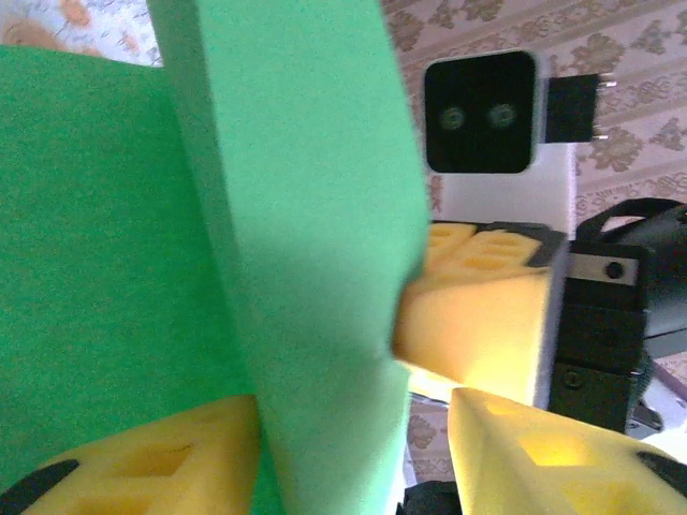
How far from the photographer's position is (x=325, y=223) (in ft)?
0.246

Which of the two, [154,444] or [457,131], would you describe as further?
[457,131]

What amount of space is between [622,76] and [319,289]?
0.716m

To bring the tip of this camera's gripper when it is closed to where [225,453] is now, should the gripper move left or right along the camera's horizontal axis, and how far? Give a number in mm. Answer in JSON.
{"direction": "left", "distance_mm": 23}

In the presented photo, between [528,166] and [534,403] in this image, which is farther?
[528,166]

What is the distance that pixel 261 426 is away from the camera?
0.091 m

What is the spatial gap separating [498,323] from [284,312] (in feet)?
0.153

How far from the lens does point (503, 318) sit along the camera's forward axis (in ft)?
0.295

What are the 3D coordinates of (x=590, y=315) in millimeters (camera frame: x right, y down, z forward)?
(81, 19, 139)

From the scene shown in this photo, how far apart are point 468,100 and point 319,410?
4.81 inches

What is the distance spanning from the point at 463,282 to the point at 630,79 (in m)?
0.691

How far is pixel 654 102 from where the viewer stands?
1.943 feet

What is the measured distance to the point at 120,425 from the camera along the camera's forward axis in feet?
0.355

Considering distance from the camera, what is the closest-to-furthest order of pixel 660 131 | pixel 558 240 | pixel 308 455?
pixel 308 455, pixel 558 240, pixel 660 131

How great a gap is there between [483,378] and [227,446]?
0.054m

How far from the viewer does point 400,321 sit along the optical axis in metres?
0.089

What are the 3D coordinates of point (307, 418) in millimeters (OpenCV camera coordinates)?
(-8, 31, 81)

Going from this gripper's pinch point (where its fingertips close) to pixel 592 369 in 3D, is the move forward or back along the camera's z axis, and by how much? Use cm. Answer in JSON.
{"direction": "forward", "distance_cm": 4.2}

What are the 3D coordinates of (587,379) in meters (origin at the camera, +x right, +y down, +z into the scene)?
(0.078, 0.039, 0.135)

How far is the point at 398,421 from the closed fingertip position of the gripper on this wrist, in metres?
0.013

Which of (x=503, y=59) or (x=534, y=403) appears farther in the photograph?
(x=503, y=59)

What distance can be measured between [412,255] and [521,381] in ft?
0.121

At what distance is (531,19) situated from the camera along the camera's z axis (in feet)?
2.074

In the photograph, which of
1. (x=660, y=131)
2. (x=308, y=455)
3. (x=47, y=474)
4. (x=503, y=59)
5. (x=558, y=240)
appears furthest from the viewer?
(x=660, y=131)

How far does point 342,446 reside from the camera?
3.45 inches

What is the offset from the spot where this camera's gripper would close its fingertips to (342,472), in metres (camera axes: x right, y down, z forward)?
(-0.003, 0.012, -0.004)

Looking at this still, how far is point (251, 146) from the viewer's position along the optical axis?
6.5 cm
